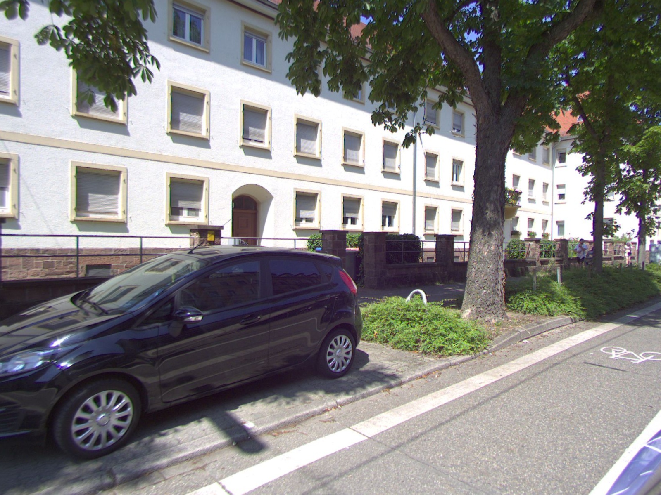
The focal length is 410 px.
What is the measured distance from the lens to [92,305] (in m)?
3.54

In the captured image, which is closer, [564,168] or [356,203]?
[356,203]

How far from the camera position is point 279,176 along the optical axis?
16.7m

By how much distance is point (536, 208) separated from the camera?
3282 cm

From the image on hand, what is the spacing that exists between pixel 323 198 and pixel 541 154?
933 inches

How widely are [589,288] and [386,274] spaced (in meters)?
5.11

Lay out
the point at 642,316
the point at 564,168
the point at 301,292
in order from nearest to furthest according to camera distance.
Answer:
the point at 301,292 → the point at 642,316 → the point at 564,168

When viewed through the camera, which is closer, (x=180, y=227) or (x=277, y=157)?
(x=180, y=227)

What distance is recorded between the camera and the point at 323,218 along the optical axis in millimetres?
18372

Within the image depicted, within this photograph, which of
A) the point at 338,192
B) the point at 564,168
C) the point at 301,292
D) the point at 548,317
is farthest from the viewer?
the point at 564,168

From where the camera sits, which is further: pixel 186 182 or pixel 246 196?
pixel 246 196

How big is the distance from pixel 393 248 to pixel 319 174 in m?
6.41

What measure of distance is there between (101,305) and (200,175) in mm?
11687

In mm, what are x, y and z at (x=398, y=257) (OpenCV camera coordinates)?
(2205, 306, 13352)

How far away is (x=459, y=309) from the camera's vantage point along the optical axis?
323 inches

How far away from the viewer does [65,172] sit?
11848 millimetres

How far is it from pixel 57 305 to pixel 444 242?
1239 cm

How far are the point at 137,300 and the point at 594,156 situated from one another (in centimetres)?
1563

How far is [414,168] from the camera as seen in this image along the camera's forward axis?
22.3 meters

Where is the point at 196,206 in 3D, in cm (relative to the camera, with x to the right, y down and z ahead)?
(-479, -142, 1463)

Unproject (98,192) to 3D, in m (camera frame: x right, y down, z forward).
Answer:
(-7.16, -1.65, 12.57)

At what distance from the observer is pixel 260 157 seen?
16123 mm

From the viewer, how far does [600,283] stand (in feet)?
34.1
